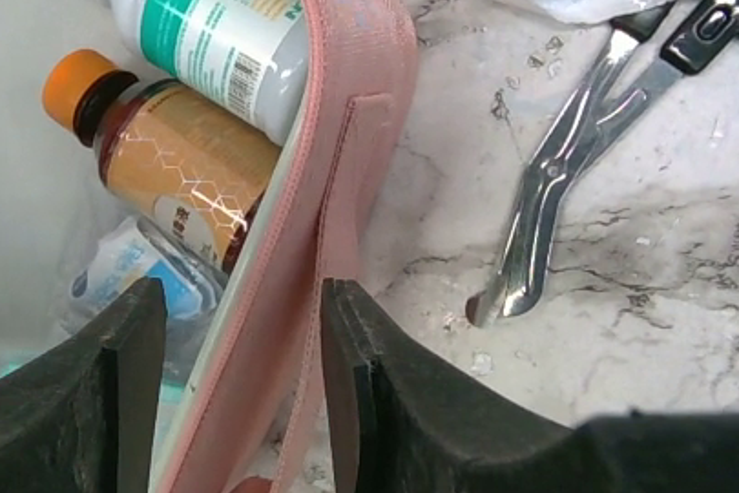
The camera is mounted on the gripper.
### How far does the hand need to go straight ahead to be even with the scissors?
approximately 2.8 in

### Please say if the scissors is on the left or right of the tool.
right

